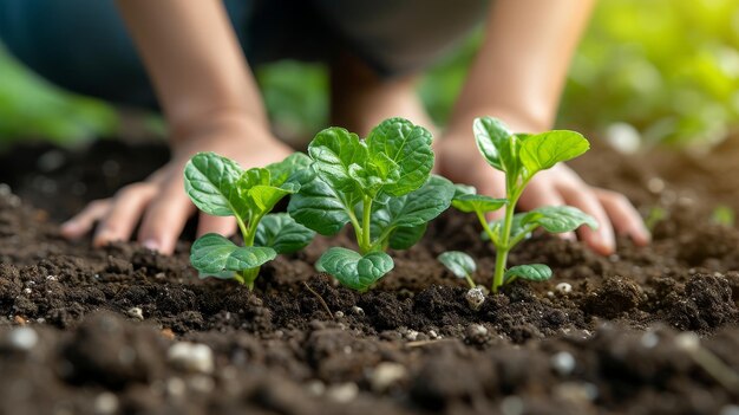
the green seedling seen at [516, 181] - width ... 6.7 cm
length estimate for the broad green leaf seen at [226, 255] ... 3.7 cm
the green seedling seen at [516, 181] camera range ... 62.8 cm
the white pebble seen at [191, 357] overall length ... 1.8 cm
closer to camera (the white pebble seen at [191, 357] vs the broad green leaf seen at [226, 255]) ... the white pebble
